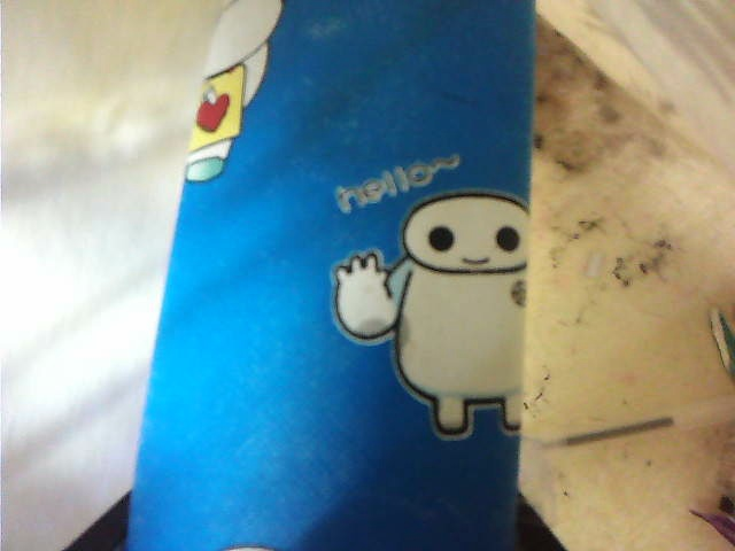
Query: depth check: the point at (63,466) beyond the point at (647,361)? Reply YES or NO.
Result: YES
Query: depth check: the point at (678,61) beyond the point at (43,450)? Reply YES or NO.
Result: NO
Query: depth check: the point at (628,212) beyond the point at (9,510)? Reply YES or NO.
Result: NO
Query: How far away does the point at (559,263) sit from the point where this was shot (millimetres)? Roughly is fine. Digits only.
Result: 246
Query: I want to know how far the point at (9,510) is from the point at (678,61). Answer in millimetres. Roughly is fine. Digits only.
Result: 432
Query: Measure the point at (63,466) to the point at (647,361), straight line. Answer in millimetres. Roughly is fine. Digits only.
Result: 314
